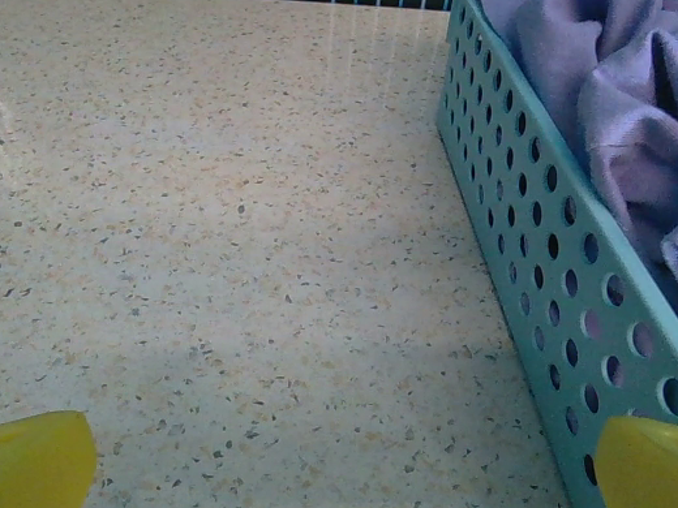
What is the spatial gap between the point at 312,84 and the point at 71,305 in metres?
0.198

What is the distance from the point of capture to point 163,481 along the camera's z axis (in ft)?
0.514

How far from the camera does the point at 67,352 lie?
0.602 feet

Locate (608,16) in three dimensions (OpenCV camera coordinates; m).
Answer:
(0.084, -0.074, 0.158)

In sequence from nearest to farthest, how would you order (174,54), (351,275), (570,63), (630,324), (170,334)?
(630,324)
(570,63)
(170,334)
(351,275)
(174,54)

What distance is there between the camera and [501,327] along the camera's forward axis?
20.6 cm

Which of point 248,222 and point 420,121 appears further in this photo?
point 420,121

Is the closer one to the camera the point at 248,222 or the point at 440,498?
the point at 440,498

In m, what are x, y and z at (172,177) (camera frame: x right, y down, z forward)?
(-0.083, -0.038, 0.251)

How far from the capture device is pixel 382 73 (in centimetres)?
33.5

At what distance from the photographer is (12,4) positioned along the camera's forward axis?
0.365m

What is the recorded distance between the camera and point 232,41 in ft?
1.149

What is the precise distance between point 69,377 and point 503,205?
17.3 centimetres

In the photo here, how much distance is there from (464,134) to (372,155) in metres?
0.053

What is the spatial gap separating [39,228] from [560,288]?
0.696ft

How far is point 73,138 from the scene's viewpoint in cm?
26.6

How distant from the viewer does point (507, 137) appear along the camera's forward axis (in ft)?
0.621

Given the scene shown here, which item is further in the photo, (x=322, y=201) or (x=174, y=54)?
(x=174, y=54)

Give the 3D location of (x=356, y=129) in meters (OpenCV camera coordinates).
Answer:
(0.010, -0.071, 0.289)

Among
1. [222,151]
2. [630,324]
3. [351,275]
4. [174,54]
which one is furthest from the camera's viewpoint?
[174,54]

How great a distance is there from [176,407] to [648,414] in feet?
0.460

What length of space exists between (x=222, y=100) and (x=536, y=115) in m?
0.198

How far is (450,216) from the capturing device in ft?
0.808
